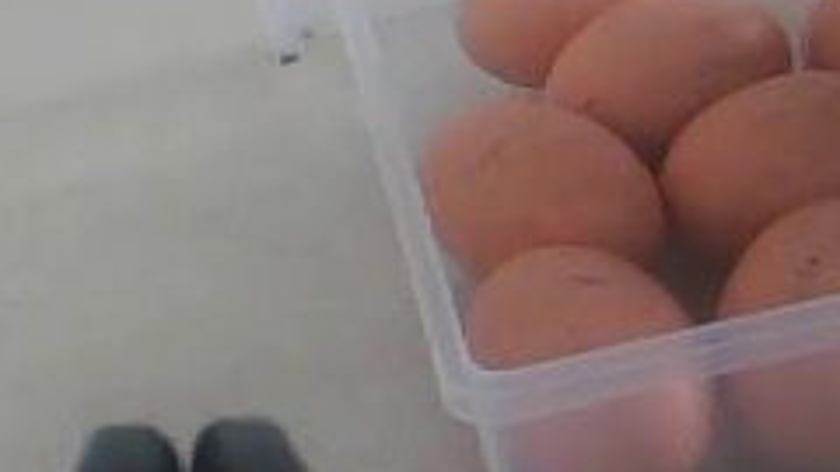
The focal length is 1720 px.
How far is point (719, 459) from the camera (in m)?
0.312
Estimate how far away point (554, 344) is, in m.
0.318
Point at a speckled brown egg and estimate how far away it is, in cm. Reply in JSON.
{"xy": [659, 57], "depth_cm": 37.0}
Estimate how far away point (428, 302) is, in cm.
30.7
